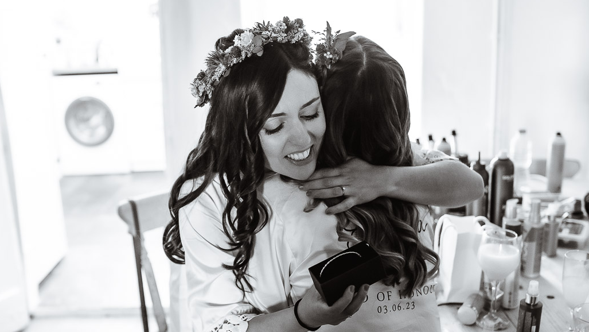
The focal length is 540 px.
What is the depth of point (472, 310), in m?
1.312
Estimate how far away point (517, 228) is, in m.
1.370
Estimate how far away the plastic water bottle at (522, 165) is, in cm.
240.4
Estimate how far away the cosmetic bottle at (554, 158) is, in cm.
222.5
